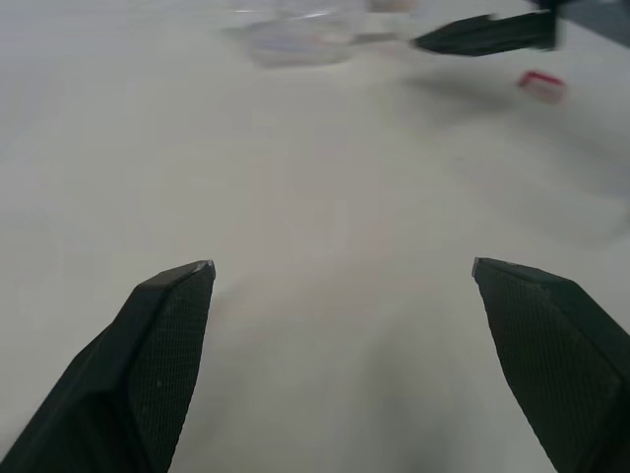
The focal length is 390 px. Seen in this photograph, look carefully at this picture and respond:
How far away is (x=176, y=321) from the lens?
0.075 metres

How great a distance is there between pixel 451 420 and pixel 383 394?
0.020 meters

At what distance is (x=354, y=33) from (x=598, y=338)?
323 millimetres

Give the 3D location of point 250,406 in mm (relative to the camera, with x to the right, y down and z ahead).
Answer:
(-17, 42, 98)

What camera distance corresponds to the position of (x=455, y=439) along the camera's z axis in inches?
4.17

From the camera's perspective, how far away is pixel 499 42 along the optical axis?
0.241 m

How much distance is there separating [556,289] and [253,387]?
0.246 ft

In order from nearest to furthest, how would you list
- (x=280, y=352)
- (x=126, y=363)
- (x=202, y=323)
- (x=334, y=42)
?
(x=126, y=363)
(x=202, y=323)
(x=280, y=352)
(x=334, y=42)

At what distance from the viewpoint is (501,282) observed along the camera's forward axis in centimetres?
9.0

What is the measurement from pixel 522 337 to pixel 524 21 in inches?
8.98

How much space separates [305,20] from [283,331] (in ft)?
0.959

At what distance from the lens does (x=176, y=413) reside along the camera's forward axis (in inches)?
2.89

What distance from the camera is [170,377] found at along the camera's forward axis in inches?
2.80

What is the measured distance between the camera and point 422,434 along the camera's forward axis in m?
0.110

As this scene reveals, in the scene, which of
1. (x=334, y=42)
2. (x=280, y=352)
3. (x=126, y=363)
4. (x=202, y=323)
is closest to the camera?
(x=126, y=363)

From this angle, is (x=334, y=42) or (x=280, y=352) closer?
(x=280, y=352)

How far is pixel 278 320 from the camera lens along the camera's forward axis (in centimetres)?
12.5

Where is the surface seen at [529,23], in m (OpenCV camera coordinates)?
(0.126, -0.129, 0.230)

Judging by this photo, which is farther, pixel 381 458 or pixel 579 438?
pixel 381 458

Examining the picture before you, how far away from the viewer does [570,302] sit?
0.071 meters

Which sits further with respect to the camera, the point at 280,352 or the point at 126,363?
the point at 280,352

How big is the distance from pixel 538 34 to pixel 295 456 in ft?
0.860

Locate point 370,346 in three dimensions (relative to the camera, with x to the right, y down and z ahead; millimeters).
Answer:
(18, 35, 129)
